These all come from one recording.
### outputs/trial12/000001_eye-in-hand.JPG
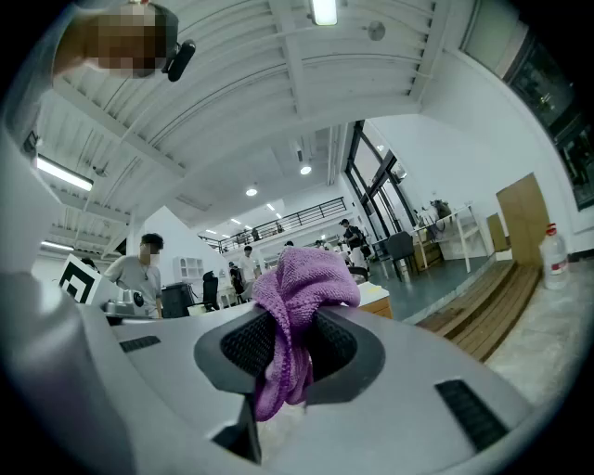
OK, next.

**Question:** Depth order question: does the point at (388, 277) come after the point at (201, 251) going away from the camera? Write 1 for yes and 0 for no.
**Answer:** 0

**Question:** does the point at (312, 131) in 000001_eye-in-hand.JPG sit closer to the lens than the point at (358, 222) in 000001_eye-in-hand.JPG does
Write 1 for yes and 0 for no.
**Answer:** 1

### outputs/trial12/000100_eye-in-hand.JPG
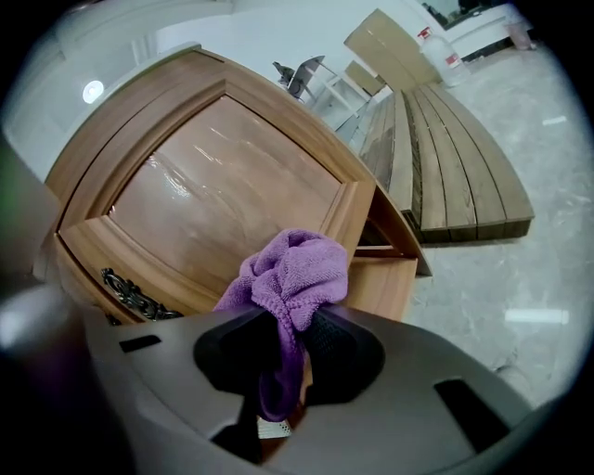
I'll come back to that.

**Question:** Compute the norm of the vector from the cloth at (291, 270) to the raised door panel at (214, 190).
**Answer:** 0.09 m

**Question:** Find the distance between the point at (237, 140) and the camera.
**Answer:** 0.12 m

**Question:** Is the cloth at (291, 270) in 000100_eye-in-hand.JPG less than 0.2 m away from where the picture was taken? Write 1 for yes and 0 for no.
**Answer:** 1

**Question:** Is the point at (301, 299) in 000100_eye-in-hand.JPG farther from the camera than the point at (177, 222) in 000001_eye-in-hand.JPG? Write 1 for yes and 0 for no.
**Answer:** 0

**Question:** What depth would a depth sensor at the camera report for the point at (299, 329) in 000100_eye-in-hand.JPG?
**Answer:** 0.08 m

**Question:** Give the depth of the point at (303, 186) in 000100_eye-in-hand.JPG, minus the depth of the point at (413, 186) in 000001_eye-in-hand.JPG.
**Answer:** -2.58 m

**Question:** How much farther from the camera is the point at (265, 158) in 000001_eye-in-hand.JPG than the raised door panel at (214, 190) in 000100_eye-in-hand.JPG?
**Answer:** 4.88 m

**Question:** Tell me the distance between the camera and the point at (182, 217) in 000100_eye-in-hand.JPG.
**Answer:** 0.10 m

